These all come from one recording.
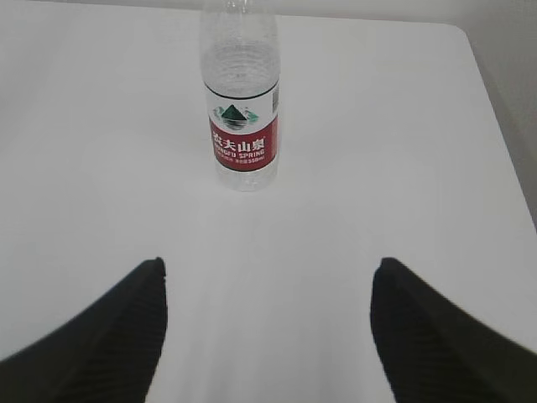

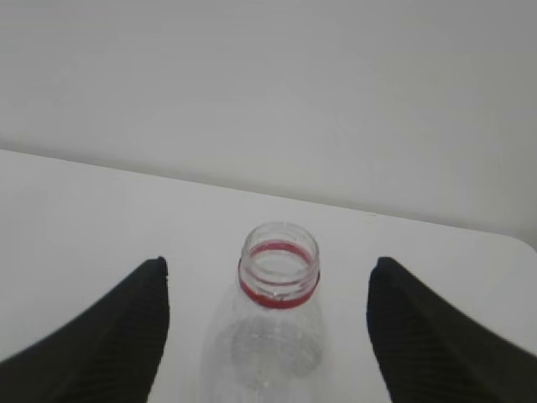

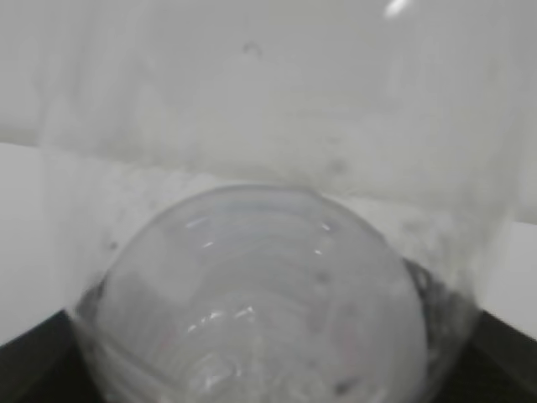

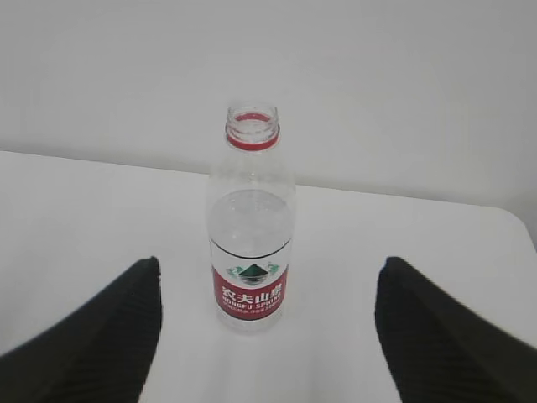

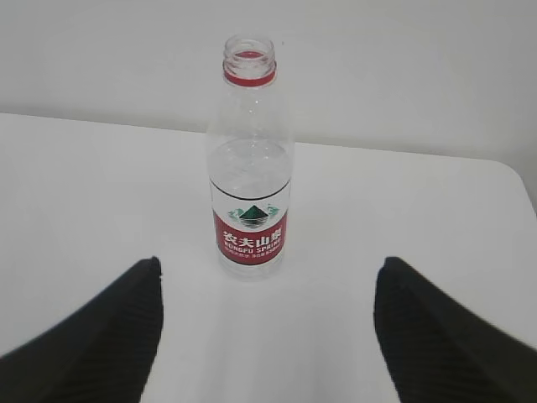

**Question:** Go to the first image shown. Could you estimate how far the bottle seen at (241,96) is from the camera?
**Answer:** 12.6 inches

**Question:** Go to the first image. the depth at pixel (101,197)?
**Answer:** 16.1 inches

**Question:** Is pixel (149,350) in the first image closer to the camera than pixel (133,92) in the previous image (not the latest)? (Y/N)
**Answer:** Y

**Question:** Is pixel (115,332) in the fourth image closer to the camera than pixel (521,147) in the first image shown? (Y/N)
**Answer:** Y

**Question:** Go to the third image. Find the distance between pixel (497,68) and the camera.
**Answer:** 9.5 inches

